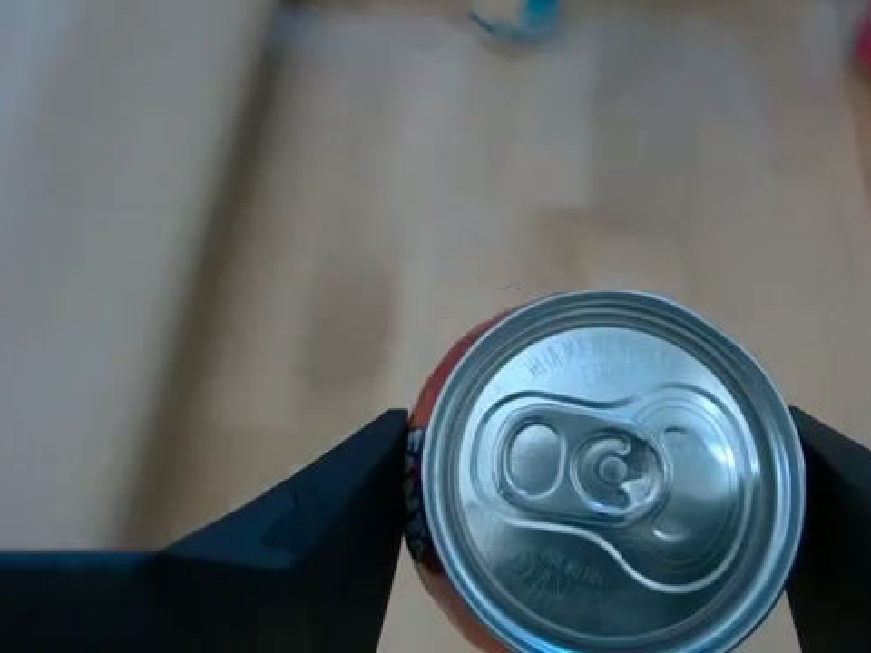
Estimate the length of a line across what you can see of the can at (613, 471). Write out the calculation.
Real span ≈ 5.5 cm
Edge pixels: (407, 471), (802, 471)
Span in the image = 802 − 407 = 395 px
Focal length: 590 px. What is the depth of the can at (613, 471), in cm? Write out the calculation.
Depth = focal length × real span ÷ span in the image = 590 × 5.5 ÷ 395 = 8.2 cm
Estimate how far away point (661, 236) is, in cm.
29.4
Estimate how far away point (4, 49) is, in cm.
31.8
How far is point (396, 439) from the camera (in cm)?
9.2
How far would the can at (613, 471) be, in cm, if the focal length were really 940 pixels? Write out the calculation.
Depth = focal length × real span ÷ span in the image = 940 × 5.5 ÷ 395 = 13.1 cm
